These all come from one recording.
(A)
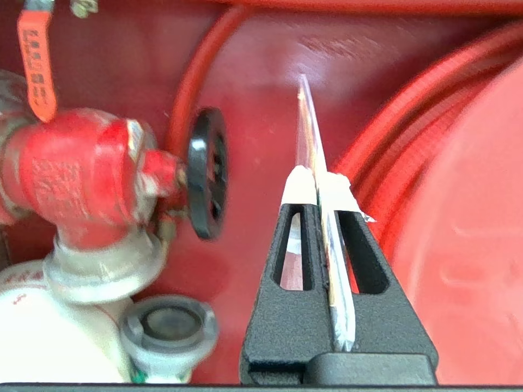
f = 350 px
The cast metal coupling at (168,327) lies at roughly 41 centimetres from the camera.
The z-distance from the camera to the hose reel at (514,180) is 25 centimetres.
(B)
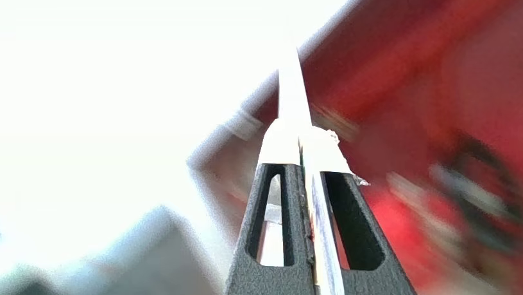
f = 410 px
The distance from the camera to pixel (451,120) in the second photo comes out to 44 centimetres.
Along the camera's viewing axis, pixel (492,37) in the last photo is 39 centimetres out.
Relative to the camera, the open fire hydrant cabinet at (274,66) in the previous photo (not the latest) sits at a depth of 35 centimetres.
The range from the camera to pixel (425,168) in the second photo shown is 48 centimetres.
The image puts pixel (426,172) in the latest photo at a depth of 48 centimetres.
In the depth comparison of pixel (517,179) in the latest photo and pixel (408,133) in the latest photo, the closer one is pixel (517,179) in the latest photo.
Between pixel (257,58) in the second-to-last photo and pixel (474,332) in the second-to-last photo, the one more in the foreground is pixel (474,332) in the second-to-last photo.
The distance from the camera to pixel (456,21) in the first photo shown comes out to 32 centimetres.
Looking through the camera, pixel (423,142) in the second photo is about 47 centimetres away.
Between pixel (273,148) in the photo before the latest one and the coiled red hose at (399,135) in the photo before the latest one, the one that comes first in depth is the coiled red hose at (399,135) in the photo before the latest one.
